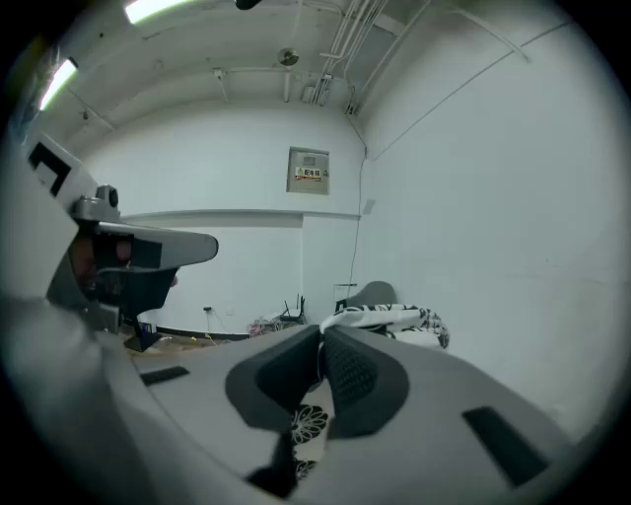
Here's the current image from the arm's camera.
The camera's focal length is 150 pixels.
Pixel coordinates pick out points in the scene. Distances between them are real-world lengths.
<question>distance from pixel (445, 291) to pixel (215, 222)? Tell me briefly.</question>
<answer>Around 7.1 ft, point to point.</answer>
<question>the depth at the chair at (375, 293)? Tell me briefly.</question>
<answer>Depth: 4.3 ft.</answer>
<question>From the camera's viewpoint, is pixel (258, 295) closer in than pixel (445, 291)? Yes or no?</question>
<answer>no</answer>
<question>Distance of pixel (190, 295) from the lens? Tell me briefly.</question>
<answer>4.6 ft or so.</answer>
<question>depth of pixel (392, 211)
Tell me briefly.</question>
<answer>4.3 ft, roughly.</answer>
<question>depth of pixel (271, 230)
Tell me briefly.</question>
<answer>The camera is 5.3 ft from pixel (271, 230).</answer>
